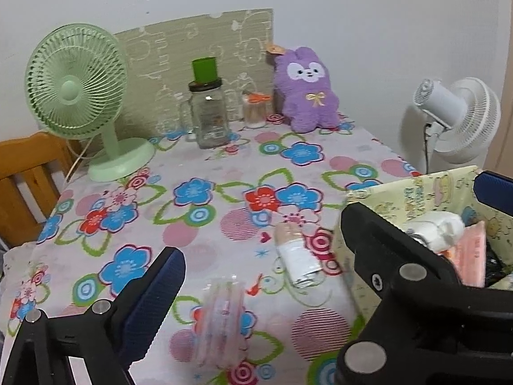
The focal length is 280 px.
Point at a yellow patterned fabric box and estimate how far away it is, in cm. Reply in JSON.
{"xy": [421, 192], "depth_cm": 27.9}
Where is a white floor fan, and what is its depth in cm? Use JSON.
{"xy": [461, 116], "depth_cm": 69.0}
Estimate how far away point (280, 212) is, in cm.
39.1
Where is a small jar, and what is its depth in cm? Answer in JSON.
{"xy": [254, 111], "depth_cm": 62.9}
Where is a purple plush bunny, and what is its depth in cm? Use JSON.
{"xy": [307, 89], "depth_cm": 59.6}
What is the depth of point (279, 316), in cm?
25.3
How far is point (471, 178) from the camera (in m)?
0.29
